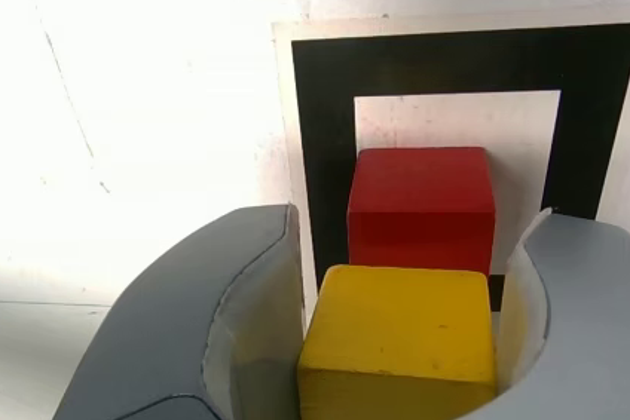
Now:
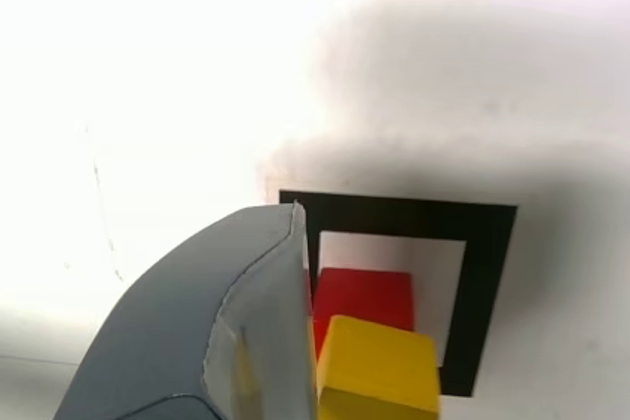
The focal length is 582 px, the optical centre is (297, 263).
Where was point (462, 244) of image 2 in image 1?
[556, 94]
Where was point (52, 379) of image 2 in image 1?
[54, 325]
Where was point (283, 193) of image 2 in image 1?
[296, 46]
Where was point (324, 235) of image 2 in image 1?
[359, 101]
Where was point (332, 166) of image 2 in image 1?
out of view
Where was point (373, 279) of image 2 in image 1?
[432, 157]
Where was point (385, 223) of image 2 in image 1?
[444, 73]
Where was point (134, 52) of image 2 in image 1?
out of view
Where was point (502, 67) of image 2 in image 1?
out of view
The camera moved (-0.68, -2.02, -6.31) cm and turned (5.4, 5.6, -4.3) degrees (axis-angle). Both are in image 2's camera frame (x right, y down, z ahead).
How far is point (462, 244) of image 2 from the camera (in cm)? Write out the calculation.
In image 1: (556, 94)
Lens distortion: small
With the camera's turn undone = (556, 94) rotated by (-5.4, -5.6, 4.3) degrees = (495, 174)
Parallax in y = 174 - 244 = -70 px
Pixels from centre = 174 - 263 = -89 px
Depth = (focal length × move down - pixels from centre × move ahead) / parallax = (582 × (-2.02) - (-89) × (-6.31)) / (-70) = (-1175.64 - 561.59) / (-70) = -1737.23 / (-70) = 24.8 cm
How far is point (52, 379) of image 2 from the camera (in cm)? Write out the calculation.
In image 1: (54, 325)
Lens distortion: small
With the camera's turn undone = (54, 325) rotated by (-5.4, -5.6, 4.3) degrees = (-26, 364)
Parallax in x = -26 - 52 = -78 px
Pixels from centre = -26 - 297 = -323 px
Depth = (focal length × move right - pixels from centre × move ahead) / parallax = (582 × (-0.68) - (-323) × (-6.31)) / (-78) = (-395.76 - 2038.13) / (-78) = -2433.89 / (-78) = 31.2 cm
